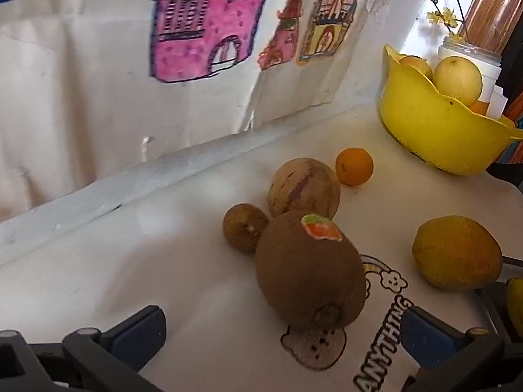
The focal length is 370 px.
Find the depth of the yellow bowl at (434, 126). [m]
The camera is separated from the yellow bowl at (434, 126) by 0.378 metres.
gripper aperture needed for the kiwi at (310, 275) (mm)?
From the image, the width of the kiwi at (310, 275) is estimated at 49 millimetres.
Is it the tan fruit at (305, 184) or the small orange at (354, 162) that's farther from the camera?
Checking the tan fruit at (305, 184) against the small orange at (354, 162), the farther from the camera turns out to be the small orange.
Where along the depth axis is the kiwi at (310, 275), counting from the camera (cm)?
The kiwi at (310, 275) sits 15.5 centimetres from the camera.
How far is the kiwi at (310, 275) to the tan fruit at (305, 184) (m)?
The straight-line distance between the kiwi at (310, 275) and the tan fruit at (305, 184) is 0.085 metres.
